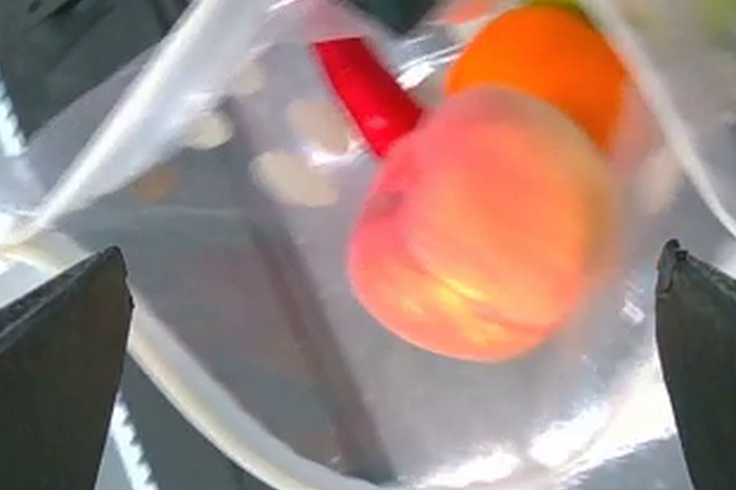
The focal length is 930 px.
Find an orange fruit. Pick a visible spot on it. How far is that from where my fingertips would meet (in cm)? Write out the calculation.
Where the fingertips would meet: at (390, 278), depth ≈ 14.9 cm
Orange fruit: at (545, 53), depth ≈ 30.2 cm
Forward = object depth − fingertip depth = 30.2 − 14.9 = 15.3 cm
Right of the fingertips ≈ 4.8 cm
Down from the fingertips ≈ -5.2 cm
Total distance = √(forward² + right² + down²) = √(15.3² + 4.8² + (-5.2)²) = 16.9 cm
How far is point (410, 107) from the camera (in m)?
0.332
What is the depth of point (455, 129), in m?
0.258
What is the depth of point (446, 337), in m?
0.263
